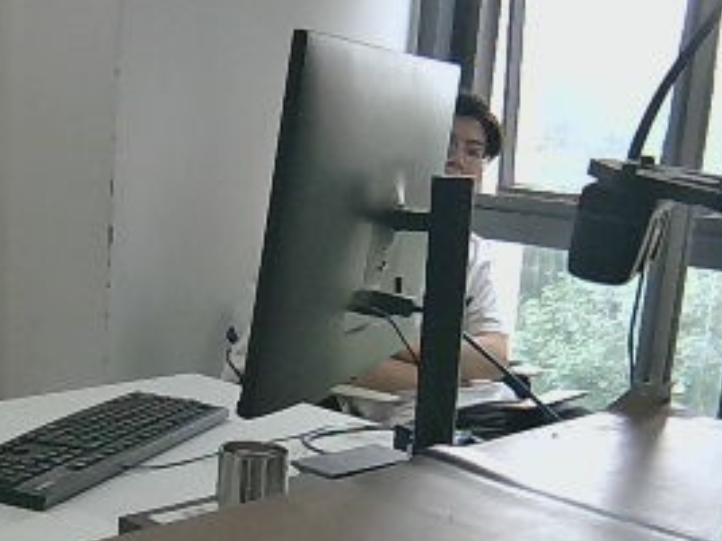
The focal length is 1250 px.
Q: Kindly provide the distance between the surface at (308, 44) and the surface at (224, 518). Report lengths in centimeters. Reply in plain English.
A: They're about 39.4 cm apart.
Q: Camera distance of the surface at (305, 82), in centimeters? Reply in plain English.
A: Maybe 104.8 cm.
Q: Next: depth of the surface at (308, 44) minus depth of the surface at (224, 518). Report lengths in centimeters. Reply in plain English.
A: 15.1 cm, approximately.
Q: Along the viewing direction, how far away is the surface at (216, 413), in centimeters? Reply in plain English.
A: About 149.1 cm.
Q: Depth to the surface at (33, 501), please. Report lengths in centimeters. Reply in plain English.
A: 113.4 cm, roughly.
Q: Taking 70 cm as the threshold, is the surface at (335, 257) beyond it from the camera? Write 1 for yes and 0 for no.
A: 1
